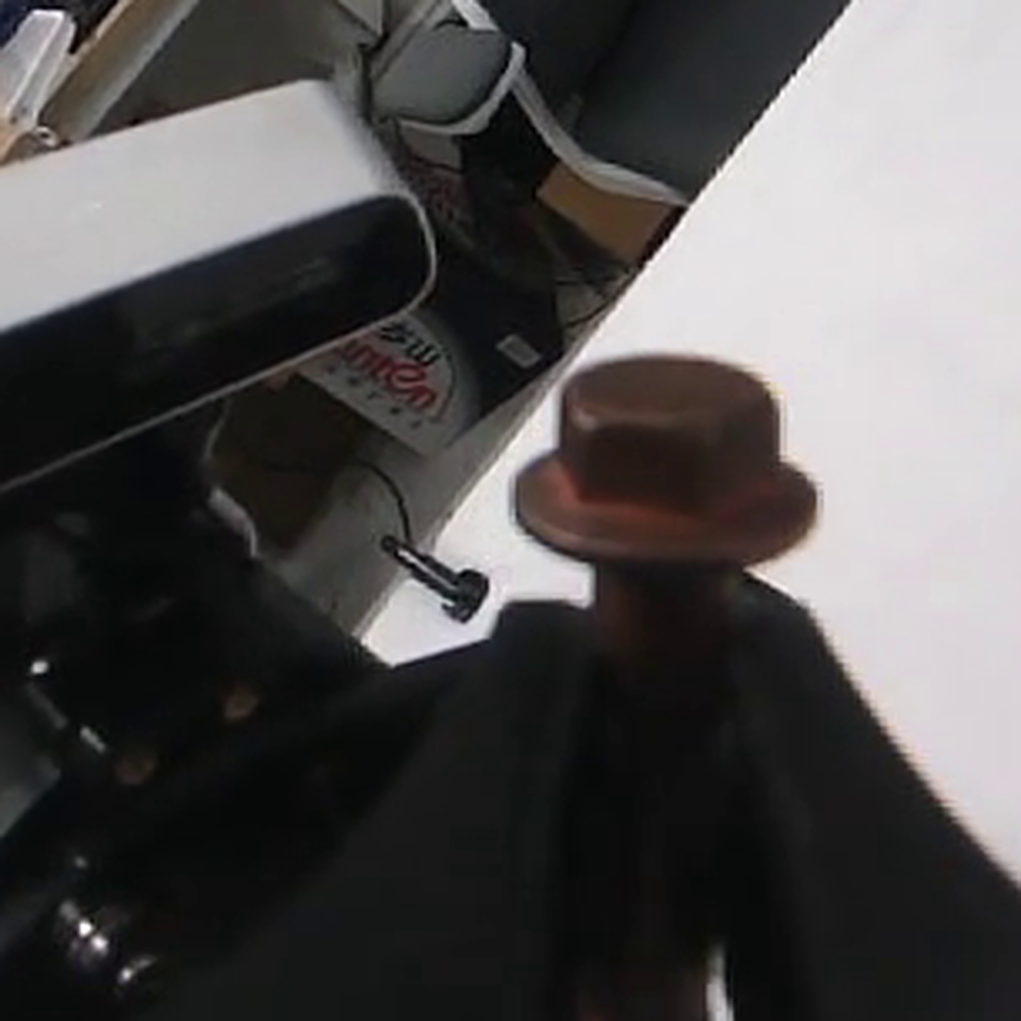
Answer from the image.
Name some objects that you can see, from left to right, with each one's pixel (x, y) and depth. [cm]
1. cardboard box: [473, 343]; 211.2 cm
2. cardboard box: [627, 229]; 205.8 cm

